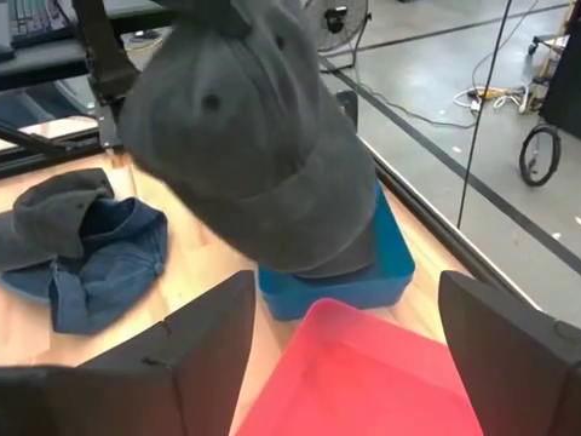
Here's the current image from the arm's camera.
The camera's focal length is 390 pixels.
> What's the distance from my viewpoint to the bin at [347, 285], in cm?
44.3cm or so.
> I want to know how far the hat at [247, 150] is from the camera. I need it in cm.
About 24.2cm from the camera.
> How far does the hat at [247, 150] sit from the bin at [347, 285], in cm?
approx 25.0cm
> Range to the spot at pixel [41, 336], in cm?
49.9cm or so.
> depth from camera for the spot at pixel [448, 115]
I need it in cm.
Maybe 246.8cm.
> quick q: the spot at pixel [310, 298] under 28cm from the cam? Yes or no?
No.
